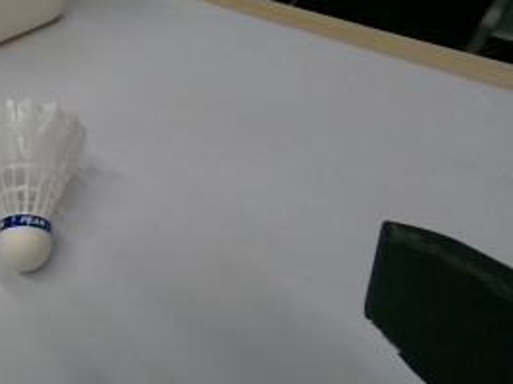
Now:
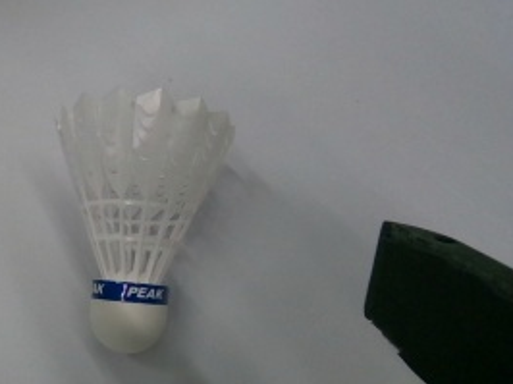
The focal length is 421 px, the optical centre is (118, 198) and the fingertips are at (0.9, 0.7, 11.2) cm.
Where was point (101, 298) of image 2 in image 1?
[4, 228]
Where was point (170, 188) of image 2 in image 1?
[43, 155]
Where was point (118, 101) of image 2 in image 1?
[6, 107]
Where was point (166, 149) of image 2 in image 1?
[38, 131]
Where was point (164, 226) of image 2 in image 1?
[43, 181]
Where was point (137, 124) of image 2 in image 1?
[19, 117]
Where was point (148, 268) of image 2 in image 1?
[34, 207]
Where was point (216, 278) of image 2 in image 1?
[90, 233]
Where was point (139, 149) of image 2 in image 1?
[21, 131]
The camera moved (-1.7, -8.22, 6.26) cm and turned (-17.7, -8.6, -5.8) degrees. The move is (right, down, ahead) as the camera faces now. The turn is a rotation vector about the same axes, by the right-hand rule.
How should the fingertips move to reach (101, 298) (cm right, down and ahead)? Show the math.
Same point in image 1: (4, 228)
Lens distortion: small
Corrected for the turn = (4, 228) rotated by (17.7, 8.6, 5.8) degrees = (72, 88)
Disparity in y = 88 - 298 = -210 px
Pixels from centre = 88 - 198 = -110 px
Depth = (focal length * move down - pixels from centre * move ahead) / disparity = (421 * (-8.22) - (-110) * 6.26) / (-210) = (-3460.62 - (-688.6)) / (-210) = -2772.02 / (-210) = 13.2 cm
Right of the camera = (x - centre x) * depth / focal length = (101 - 118) * 13.2 / 421 = -0.5 cm
Down from the camera = (y - centre y) * depth / focal length = (298 - 198) * 13.2 / 421 = 3.1 cm
From the fingertips = (right, down, depth) - fingertips = (-0.5, 3.1, 13.2) - (0.9, 0.7, 11.2) = (-1.4, 2.4, 2.0) cm
If I closed now, would that point be between the fingertips? no
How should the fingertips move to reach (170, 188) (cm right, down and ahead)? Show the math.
Same point in image 1: (43, 155)
Lens distortion: small
Corrected for the turn = (43, 155) rotated by (17.7, 8.6, 5.8) degrees = (116, 12)
Disparity in y = 12 - 188 = -176 px
Pixels from centre = 12 - 198 = -186 px
Depth = (focal length * move down - pixels from centre * move ahead) / disparity = (421 * (-8.22) - (-186) * 6.26) / (-176) = (-3460.62 - (-1164.36)) / (-176) = -2296.26 / (-176) = 13.0 cm
Right of the camera = (x - centre x) * depth / focal length = (170 - 118) * 13.0 / 421 = 1.6 cm
Down from the camera = (y - centre y) * depth / focal length = (188 - 198) * 13.0 / 421 = -0.3 cm
From the fingertips = (right, down, depth) - fingertips = (1.6, -0.3, 13.0) - (0.9, 0.7, 11.2) = (0.7, -1.0, 1.8) cm
If I closed now, would that point be between the fingertips? no
